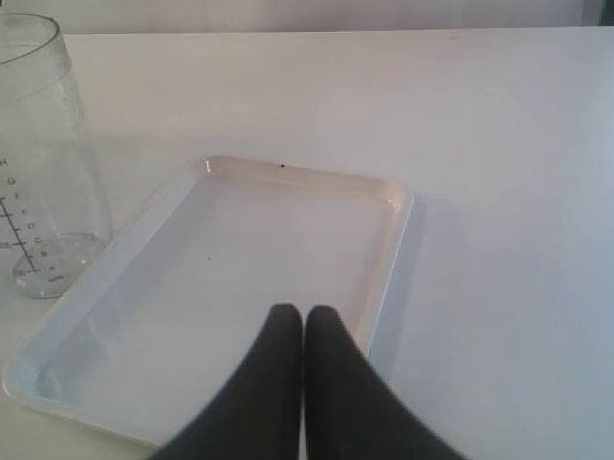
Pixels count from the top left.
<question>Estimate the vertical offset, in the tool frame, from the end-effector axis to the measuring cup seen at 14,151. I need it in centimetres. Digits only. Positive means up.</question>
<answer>+0.2</answer>
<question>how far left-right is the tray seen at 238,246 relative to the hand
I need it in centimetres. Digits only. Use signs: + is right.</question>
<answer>-3.5</answer>
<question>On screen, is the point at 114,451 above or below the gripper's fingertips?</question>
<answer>below</answer>
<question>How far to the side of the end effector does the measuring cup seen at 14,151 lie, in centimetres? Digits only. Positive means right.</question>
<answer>-13.4</answer>
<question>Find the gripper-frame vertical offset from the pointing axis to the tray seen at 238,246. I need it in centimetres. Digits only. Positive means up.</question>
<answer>-7.5</answer>
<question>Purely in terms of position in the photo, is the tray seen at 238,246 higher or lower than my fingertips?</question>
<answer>higher</answer>
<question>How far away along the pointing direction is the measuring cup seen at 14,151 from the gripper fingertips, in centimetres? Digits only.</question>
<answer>17.4</answer>
